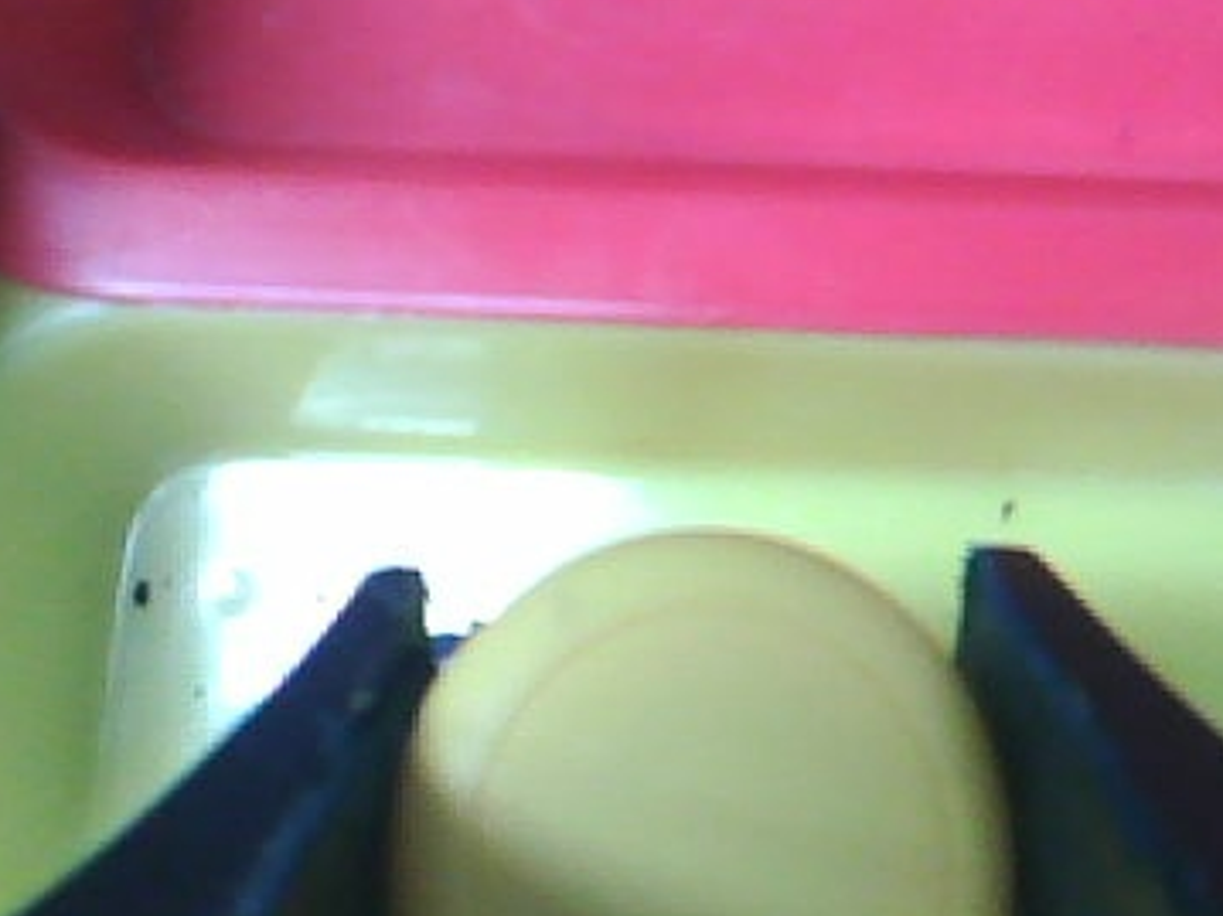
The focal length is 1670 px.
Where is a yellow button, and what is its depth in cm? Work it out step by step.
Position in the image: (703, 832)
Opposite edges: (400, 810), (1003, 810)
Size in pixels = 1003 - 400 = 603 px
True size: about 3.3 cm
Distance from the camera = focal length * true size / size in pixels = 1670 * 3.3 / 603 = 9.1 cm
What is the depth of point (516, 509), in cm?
18.6
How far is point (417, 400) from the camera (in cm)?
17.6
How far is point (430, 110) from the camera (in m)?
0.197
